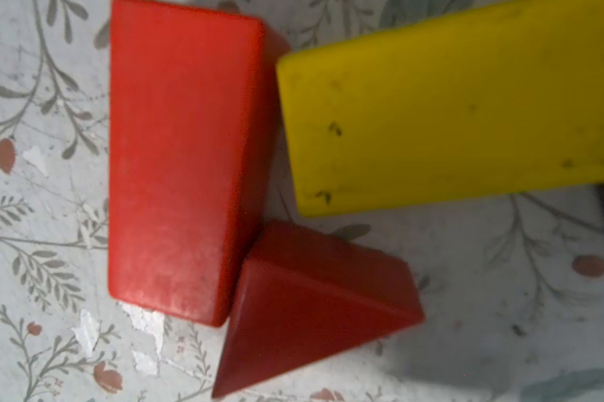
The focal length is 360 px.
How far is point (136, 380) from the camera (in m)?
0.13
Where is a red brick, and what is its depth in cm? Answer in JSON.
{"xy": [183, 156], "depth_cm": 7.2}
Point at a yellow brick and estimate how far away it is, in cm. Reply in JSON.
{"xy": [478, 91], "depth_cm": 6.0}
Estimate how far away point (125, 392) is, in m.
0.14
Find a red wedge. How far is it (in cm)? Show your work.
Position in the image: (310, 308)
Edge pixels: (269, 220), (321, 360)
Apparent size = √((321 - 269)² + (360 - 220)²) = 149 px
Actual size ≈ 3.5 cm
Distance from the camera = focal length · actual size / apparent size = 360 · 3.5 / 149 = 8.5 cm
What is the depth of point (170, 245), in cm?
7.8
